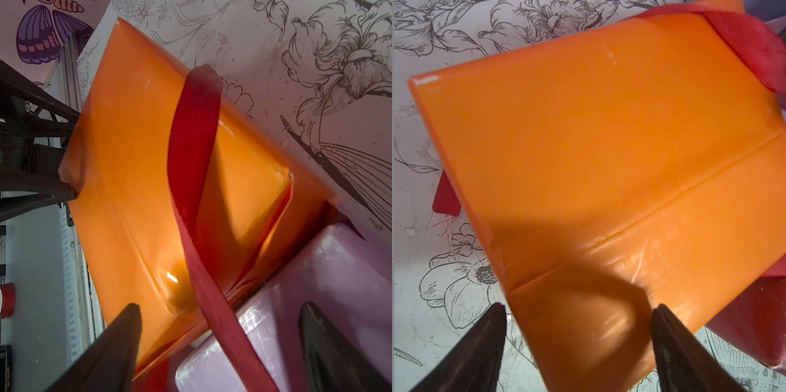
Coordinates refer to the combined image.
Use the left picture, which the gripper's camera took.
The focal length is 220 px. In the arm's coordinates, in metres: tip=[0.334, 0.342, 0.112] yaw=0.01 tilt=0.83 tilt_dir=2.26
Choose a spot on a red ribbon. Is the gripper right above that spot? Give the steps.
Red ribbon: at (191, 149)
Spot straight below the gripper: (247, 300)
Error right in the image ≈ -0.008 m
Error up in the image ≈ 0.067 m
Image right, in the arm's axes = (cos(yaw), sin(yaw)) = (cos(0.01), sin(0.01)) = (1.000, 0.010)
Image up, in the arm's axes = (-sin(yaw), cos(yaw)) = (-0.010, 1.000)
Move = error right · image right + error up · image up = -0.008 · (1.000, 0.010) + 0.067 · (-0.010, 1.000) = (-0.009, 0.067) m
Target = tip + move = (0.334, 0.342) + (-0.009, 0.067) = (0.325, 0.409) m
Distance to move = √((-0.009)² + 0.067²) = 0.068 m
Lined up (within 0.02 m)? 0.068 ≥ 0.02, so no
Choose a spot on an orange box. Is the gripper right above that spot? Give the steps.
Orange box: at (129, 201)
Spot straight below the gripper: (247, 300)
Error right in the image ≈ -0.061 m
Error up in the image ≈ 0.048 m
Image right, in the arm's axes = (cos(yaw), sin(yaw)) = (cos(0.01), sin(0.01)) = (1.000, 0.010)
Image up, in the arm's axes = (-sin(yaw), cos(yaw)) = (-0.010, 1.000)
Move = error right · image right + error up · image up = -0.061 · (1.000, 0.010) + 0.048 · (-0.010, 1.000) = (-0.061, 0.047) m
Target = tip + move = (0.334, 0.342) + (-0.061, 0.047) = (0.273, 0.389) m
Distance to move = √((-0.061)² + 0.047²) = 0.077 m
Lined up (within 0.02 m)? 0.077 ≥ 0.02, so no
